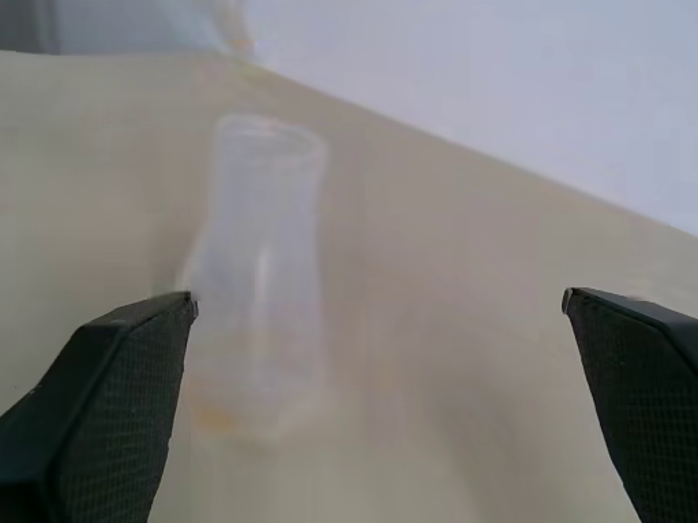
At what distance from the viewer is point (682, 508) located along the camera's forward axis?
66mm

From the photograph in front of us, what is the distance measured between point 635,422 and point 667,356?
0.041 ft

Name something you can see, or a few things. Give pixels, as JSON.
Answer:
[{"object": "bottle", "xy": [259, 294]}]

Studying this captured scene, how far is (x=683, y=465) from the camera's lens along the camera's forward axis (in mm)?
65

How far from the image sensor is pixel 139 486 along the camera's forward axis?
7.3 centimetres

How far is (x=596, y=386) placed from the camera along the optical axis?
89 millimetres

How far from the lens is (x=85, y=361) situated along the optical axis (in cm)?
6.7

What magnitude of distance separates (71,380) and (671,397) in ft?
0.246

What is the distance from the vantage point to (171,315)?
9.1 cm

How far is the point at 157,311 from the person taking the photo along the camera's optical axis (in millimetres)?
87

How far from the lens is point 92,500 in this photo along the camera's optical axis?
0.060m

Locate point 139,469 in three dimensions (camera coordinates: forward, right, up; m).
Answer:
(0.073, -0.029, -0.029)

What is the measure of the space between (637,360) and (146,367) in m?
0.071

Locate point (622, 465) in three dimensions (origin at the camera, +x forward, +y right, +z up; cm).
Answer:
(7.9, 4.1, -3.1)
